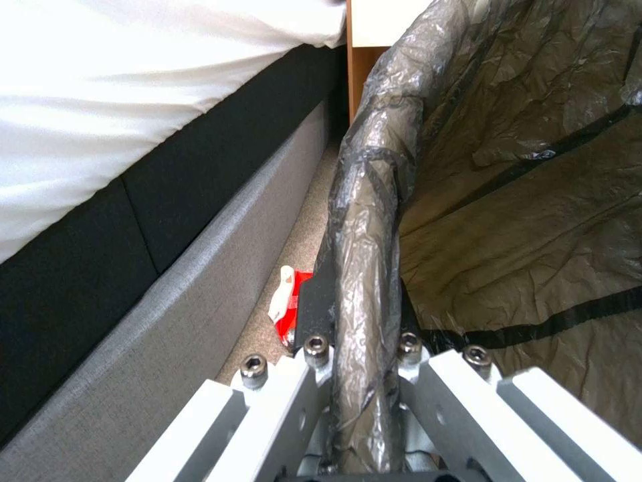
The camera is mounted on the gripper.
Find which of point column 80, row 142 and point column 362, row 50 lies farther from the camera.
point column 362, row 50
Find which of point column 378, row 142 and point column 23, row 81 lies farther from the camera.
point column 23, row 81
Find which of point column 144, row 272 and point column 80, row 355 lies farther from the camera.
point column 144, row 272
Give an estimate of the distance between point column 193, row 45 and point column 80, row 142.
about 179 millimetres
Taking 300 millimetres as the threshold, is point column 193, row 45 beyond it from the camera? Answer yes or no.
yes
So how far is point column 80, row 355 from point column 362, row 50?
about 876 millimetres
Between point column 23, row 81 and point column 378, row 142, what's the distance?
about 313 millimetres
